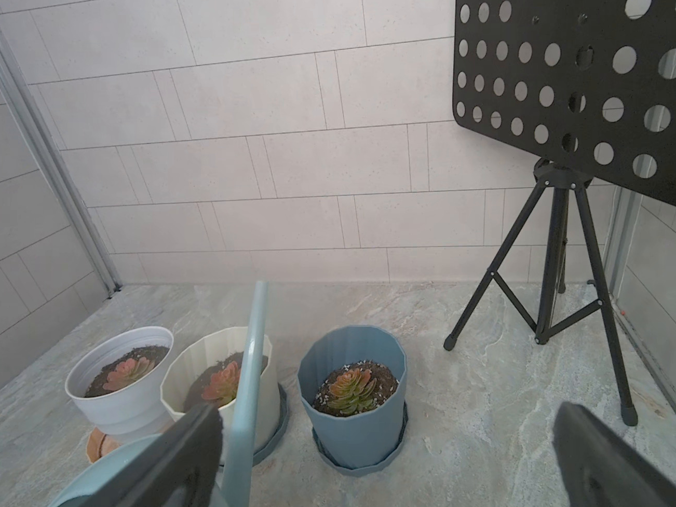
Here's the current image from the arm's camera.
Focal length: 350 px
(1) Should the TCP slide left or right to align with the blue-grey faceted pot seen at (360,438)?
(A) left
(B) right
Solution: A
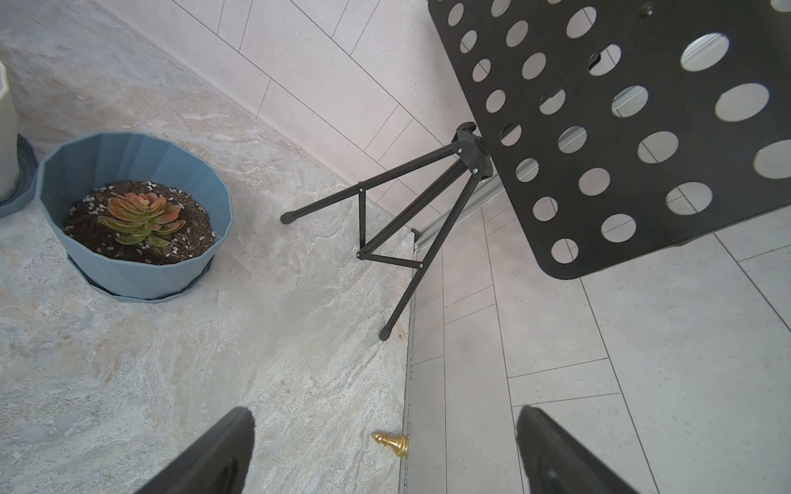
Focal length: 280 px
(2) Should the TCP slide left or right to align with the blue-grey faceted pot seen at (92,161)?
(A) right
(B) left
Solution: B
